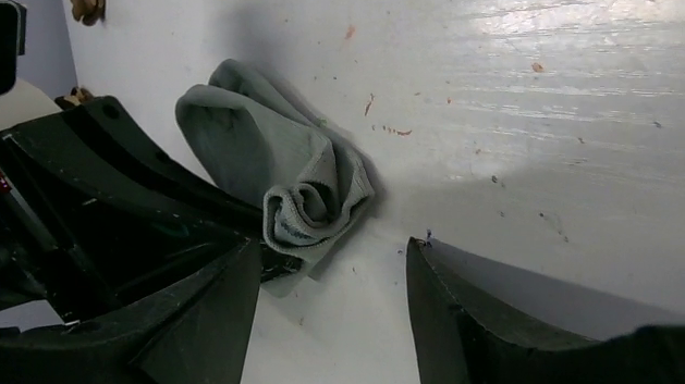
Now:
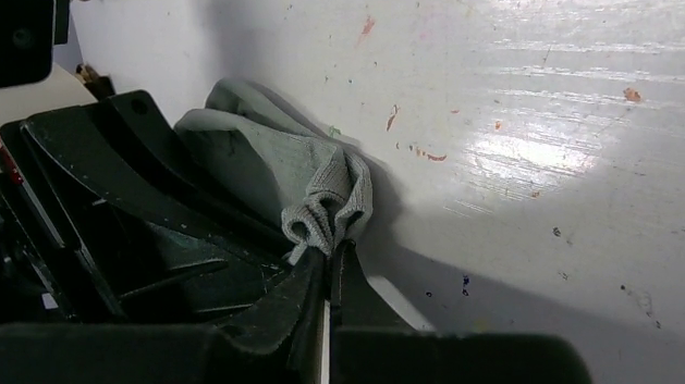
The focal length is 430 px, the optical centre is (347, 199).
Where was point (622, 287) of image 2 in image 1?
[541, 214]
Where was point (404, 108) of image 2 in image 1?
[378, 95]
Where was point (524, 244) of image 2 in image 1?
[471, 193]
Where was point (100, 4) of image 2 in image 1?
[103, 29]
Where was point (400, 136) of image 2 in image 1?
[375, 119]
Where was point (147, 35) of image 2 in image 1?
[149, 54]
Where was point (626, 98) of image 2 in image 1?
[534, 70]
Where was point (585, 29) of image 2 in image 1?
[505, 23]
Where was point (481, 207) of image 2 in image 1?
[439, 168]
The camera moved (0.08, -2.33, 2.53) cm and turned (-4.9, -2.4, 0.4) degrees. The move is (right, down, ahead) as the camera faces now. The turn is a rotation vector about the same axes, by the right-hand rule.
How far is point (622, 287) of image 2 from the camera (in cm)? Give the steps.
Same point in image 1: (541, 214)
Lens distortion: small
Without the rotation = (541, 214) rotated by (4.9, 2.4, -0.4) degrees = (563, 176)
Disparity in y = 176 - 287 = -111 px
Pixels from centre = 176 - 199 = -23 px
Depth = (focal length * move down - pixels from centre * move ahead) / disparity = (430 * (-2.33) - (-23) * 2.53) / (-111) = (-1001.9 - (-58.19)) / (-111) = -943.71 / (-111) = 8.5 cm
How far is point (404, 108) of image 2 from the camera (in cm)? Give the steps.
Same point in image 1: (378, 95)
Lens distortion: small
Without the rotation = (378, 95) rotated by (4.9, 2.4, -0.4) degrees = (396, 54)
Disparity in y = 54 - 108 = -54 px
Pixels from centre = 54 - 199 = -145 px
Depth = (focal length * move down - pixels from centre * move ahead) / disparity = (430 * (-2.33) - (-145) * 2.53) / (-54) = (-1001.9 - (-366.85)) / (-54) = -635.05 / (-54) = 11.8 cm
